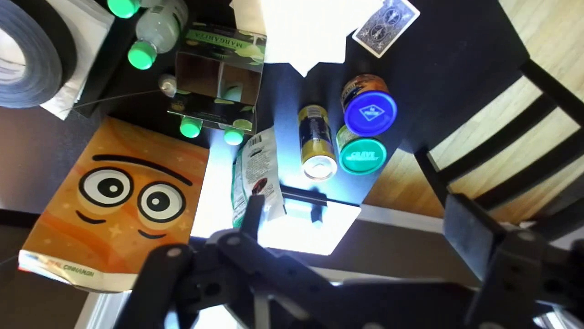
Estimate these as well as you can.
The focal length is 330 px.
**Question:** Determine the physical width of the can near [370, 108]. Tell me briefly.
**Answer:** 0.079 metres or so.

